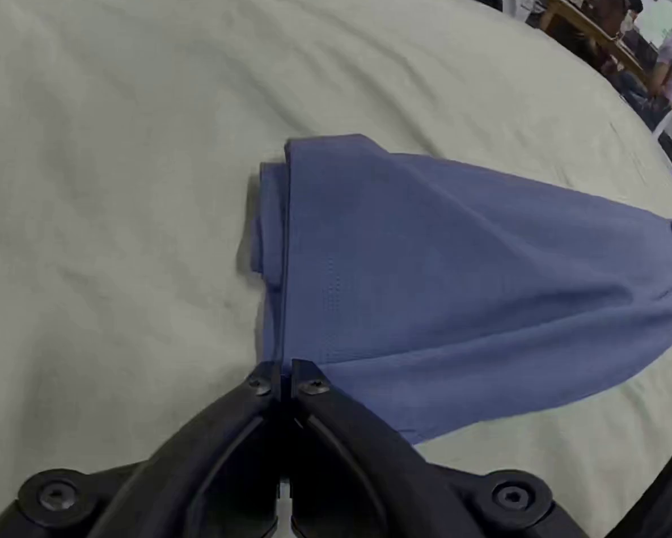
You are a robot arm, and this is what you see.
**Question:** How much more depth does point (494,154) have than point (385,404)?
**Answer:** 8.4 centimeters.

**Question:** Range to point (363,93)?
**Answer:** The camera is 21.4 centimeters from point (363,93).

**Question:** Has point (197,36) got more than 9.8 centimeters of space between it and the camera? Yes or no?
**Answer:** yes

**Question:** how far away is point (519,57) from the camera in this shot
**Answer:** Around 44.1 centimeters.

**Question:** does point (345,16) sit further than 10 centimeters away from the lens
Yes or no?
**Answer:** yes

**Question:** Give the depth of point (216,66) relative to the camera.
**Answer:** Somewhere near 18.4 centimeters.

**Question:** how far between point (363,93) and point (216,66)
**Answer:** Approximately 11.0 centimeters.

